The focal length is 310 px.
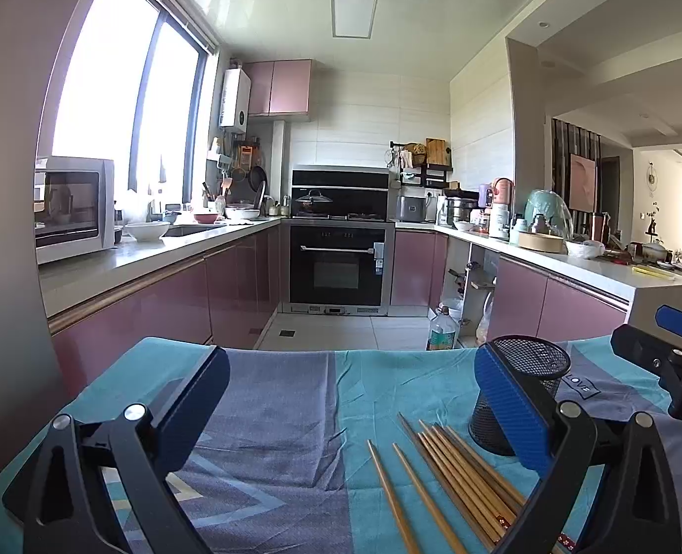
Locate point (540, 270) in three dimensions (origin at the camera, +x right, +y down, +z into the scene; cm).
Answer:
(74.2, -1.5, 96.2)

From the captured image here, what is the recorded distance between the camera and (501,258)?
4.228 ft

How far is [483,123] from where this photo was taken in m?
1.945

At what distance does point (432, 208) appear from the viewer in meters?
2.570

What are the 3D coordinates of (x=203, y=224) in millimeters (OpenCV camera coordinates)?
(-782, -288, 1587)

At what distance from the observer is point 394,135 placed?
2.673 metres

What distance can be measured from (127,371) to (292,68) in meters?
2.799

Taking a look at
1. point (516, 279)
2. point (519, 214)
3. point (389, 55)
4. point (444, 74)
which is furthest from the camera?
point (444, 74)

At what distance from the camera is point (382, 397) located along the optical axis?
331mm

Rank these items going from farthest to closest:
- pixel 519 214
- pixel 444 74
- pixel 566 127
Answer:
pixel 566 127, pixel 444 74, pixel 519 214

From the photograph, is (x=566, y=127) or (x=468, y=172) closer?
(x=468, y=172)

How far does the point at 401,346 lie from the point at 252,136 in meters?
2.302

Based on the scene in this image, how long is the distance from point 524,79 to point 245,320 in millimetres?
2302

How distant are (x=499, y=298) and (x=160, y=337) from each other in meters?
1.375

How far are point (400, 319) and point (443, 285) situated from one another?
456 mm

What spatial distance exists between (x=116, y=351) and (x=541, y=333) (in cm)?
129.3

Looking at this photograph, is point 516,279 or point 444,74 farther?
point 444,74

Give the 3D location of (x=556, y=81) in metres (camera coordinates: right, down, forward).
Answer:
(2.054, -1.837, 1.905)

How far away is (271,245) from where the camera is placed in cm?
224.7

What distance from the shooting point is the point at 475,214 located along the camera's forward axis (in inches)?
74.51

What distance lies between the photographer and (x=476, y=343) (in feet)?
5.489

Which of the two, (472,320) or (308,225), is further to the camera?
(308,225)

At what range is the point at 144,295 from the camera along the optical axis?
24.88 inches
